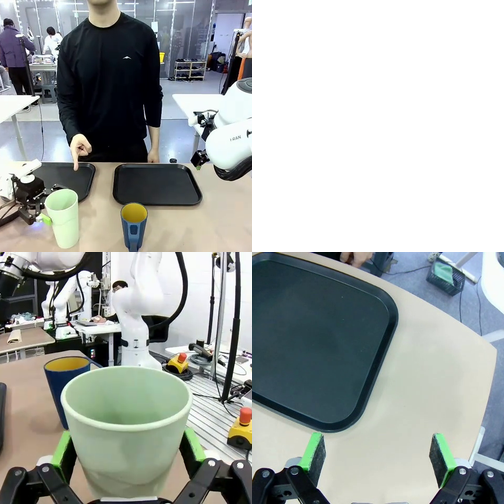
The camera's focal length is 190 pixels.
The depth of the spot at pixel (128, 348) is 0.742 meters.
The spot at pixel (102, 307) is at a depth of 4.652 meters.
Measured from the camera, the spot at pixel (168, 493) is 0.207 meters away.
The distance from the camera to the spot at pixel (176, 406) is 0.124 meters.
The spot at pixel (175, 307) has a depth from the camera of 3.038 meters.
